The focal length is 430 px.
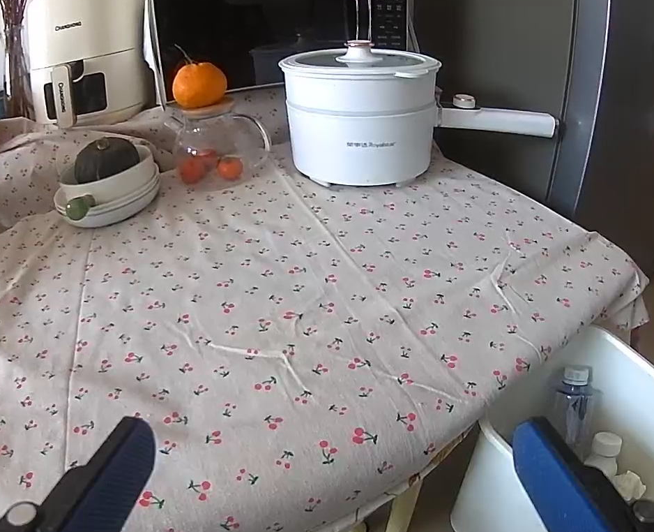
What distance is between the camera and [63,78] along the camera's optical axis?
1.896 ft

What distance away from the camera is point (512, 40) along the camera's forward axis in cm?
66.6

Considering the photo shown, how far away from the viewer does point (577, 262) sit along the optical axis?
44.4cm

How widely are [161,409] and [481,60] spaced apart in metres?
0.84

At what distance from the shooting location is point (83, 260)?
487mm

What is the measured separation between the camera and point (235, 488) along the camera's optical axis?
24.5cm

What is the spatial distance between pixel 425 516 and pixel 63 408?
46.9 cm

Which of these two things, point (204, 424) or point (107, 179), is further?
point (107, 179)

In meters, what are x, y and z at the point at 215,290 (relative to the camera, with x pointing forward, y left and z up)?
(0.430, 0.115, -0.024)

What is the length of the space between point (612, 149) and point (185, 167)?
700mm

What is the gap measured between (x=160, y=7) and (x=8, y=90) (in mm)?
440

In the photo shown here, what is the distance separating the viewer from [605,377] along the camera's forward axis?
0.42m

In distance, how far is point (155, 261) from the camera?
0.48 meters

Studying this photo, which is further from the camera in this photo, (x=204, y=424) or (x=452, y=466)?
(x=452, y=466)

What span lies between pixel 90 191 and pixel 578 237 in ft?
2.10

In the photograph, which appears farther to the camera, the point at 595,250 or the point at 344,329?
the point at 595,250

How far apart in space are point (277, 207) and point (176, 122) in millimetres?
257

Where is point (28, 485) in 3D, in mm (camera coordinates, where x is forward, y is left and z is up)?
(224, 218, -153)

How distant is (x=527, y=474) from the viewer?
0.09 meters

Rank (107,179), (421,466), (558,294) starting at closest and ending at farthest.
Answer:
(421,466), (558,294), (107,179)

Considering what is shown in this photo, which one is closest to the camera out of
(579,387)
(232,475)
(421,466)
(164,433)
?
(232,475)

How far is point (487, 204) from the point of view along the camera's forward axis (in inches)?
22.27

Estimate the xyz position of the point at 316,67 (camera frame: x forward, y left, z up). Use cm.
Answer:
(51.4, 1.4, 25.7)
